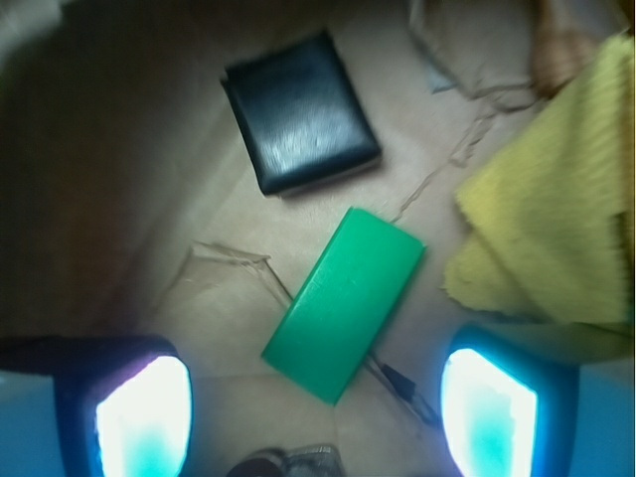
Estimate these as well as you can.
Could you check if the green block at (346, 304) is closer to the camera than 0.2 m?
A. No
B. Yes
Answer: B.
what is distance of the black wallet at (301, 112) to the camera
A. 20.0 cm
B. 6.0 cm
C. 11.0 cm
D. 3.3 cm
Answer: C.
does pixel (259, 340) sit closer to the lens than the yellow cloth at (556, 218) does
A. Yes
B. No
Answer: B.
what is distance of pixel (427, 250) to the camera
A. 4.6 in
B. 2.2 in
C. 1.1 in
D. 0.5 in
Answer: A.
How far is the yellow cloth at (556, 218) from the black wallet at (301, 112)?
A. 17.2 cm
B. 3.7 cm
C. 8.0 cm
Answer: C.
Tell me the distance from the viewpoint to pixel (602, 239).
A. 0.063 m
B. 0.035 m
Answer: A.
